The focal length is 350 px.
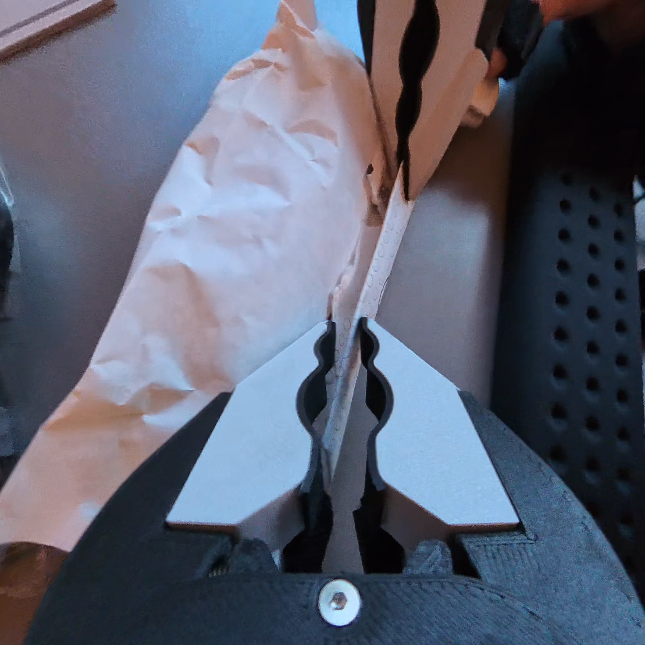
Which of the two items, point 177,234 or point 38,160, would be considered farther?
point 38,160

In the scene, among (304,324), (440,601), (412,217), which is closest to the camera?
(440,601)

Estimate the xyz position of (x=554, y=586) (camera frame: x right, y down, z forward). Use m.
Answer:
(0.036, 0.041, 0.048)

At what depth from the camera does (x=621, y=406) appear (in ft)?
0.586

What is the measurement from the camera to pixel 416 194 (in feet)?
0.630

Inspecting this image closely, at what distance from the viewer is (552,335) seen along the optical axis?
0.180 m

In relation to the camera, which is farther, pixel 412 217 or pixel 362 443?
pixel 412 217

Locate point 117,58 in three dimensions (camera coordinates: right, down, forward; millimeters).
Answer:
(-90, -115, 179)

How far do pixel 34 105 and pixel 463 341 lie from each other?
0.712ft

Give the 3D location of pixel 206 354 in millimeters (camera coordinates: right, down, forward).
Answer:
(-35, 11, 112)

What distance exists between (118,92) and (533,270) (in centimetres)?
22.0

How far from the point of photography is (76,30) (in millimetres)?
178

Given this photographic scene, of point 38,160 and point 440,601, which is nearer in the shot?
point 440,601

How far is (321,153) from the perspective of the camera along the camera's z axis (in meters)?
0.158

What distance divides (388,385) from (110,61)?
0.625ft

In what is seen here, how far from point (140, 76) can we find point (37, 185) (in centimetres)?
7.0

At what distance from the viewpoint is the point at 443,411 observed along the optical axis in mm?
85

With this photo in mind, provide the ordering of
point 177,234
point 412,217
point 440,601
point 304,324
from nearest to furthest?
1. point 440,601
2. point 177,234
3. point 304,324
4. point 412,217

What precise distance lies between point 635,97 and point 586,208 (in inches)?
3.72

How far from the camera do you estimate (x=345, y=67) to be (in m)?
0.177

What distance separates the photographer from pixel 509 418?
0.550ft

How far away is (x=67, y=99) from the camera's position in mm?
166

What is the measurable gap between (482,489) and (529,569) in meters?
0.015
